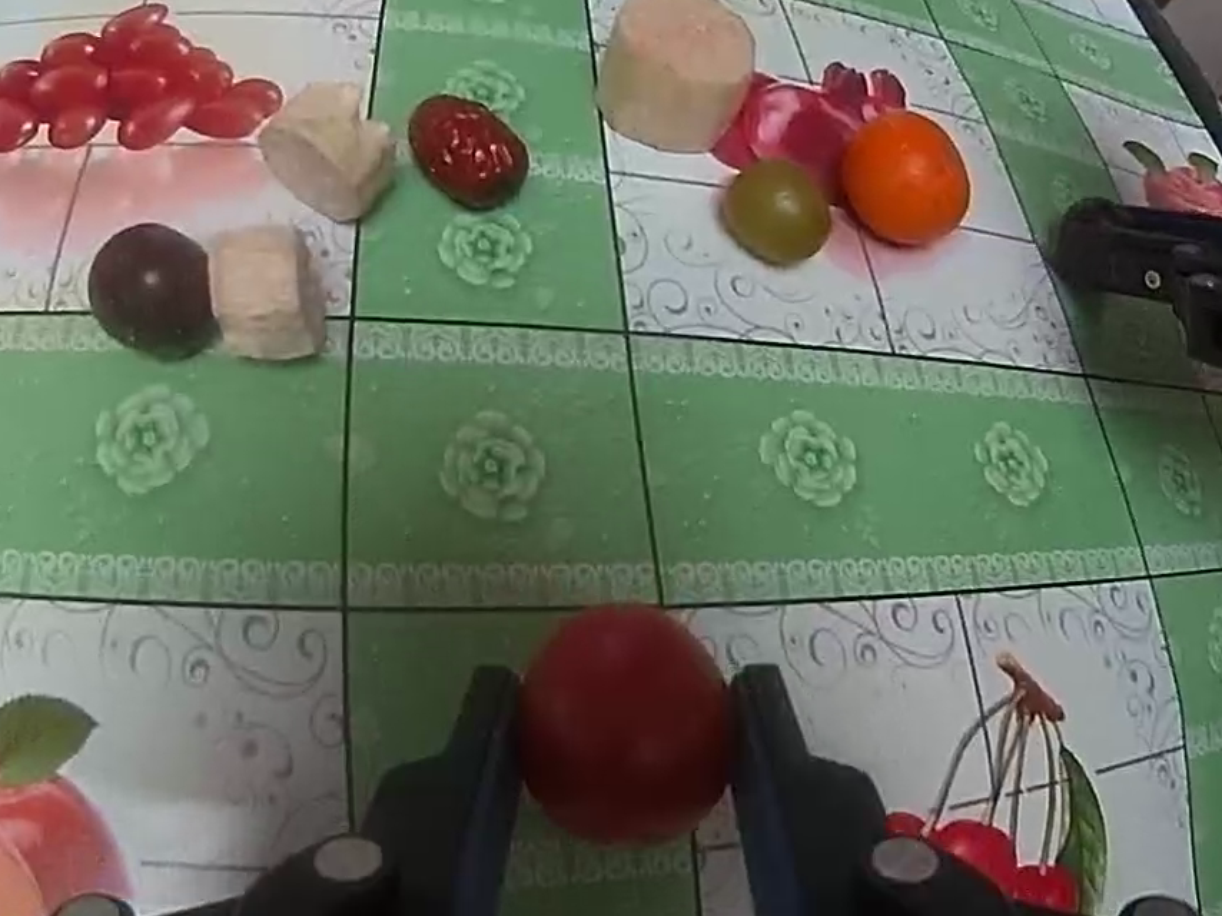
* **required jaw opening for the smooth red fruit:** 1.0 inches
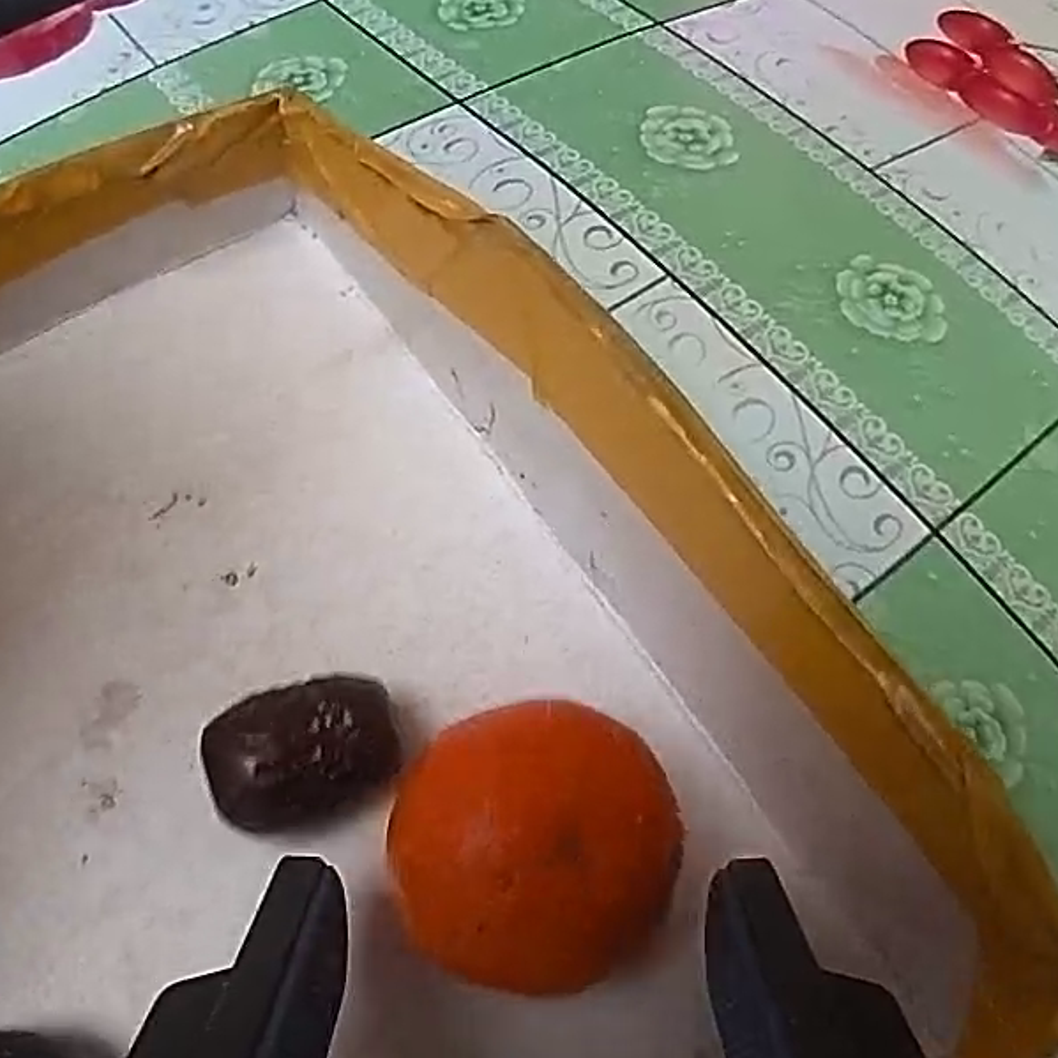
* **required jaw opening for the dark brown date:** 0.7 inches
